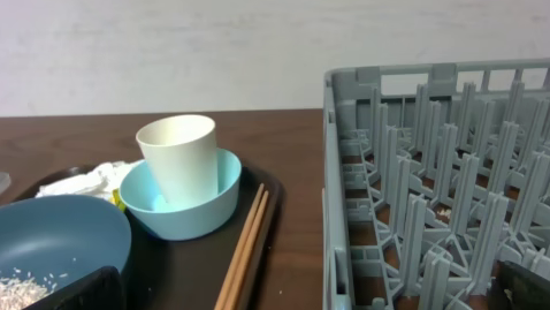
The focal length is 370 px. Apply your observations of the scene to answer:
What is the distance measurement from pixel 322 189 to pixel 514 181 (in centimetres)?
20.3

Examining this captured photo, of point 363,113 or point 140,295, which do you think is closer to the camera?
point 140,295

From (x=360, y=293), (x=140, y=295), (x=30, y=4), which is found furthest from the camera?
(x=30, y=4)

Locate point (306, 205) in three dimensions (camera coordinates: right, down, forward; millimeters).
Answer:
(34, 54, 395)

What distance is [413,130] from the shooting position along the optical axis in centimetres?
47.8

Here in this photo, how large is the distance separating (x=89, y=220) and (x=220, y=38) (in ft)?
1.135

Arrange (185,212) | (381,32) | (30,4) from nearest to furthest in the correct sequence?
(185,212) < (381,32) < (30,4)

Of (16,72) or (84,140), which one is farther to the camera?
(16,72)

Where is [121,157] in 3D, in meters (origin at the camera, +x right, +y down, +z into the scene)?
(-0.210, 0.004, 0.529)

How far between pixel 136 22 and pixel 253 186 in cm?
34.6

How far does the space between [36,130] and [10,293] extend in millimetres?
392

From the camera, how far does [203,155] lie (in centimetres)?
36.7

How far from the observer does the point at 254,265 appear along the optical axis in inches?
12.68

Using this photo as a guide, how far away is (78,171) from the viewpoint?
0.483 metres

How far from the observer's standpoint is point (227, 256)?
1.113 feet

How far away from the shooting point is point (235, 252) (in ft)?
1.108

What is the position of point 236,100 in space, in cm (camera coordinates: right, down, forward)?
(-6.3, -9.0, 63.6)

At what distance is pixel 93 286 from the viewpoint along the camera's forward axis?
0.086 metres

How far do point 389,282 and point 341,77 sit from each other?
0.892 ft

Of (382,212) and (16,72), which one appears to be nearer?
(382,212)

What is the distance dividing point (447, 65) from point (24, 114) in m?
0.720

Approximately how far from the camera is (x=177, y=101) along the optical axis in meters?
0.651

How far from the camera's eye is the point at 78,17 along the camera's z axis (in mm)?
605
